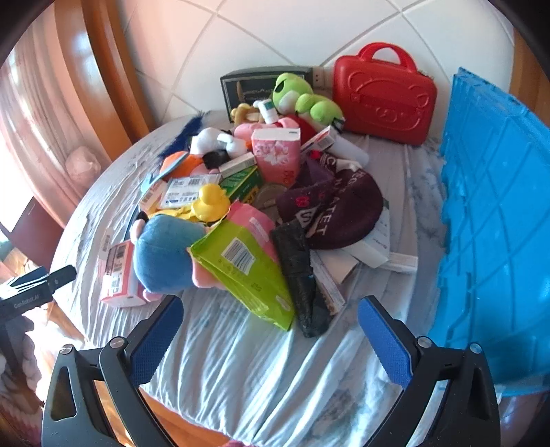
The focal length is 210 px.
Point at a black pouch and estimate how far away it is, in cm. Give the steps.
Pixel: (298, 268)
Edges: (287, 284), (315, 275)
Span in pixels = √((315 - 287)² + (284 - 275)²) = 29 px
Actual span ≈ 3.6 cm
Depth = focal length · actual span / span in pixels = 210 · 3.6 / 29 = 26.1 cm
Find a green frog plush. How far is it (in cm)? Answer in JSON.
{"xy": [302, 99], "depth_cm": 41.6}
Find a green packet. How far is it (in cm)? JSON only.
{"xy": [247, 268], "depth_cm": 23.8}
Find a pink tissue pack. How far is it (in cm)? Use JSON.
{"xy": [278, 155], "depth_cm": 36.7}
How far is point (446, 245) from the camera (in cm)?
30.2
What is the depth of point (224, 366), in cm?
24.7
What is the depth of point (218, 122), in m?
0.679
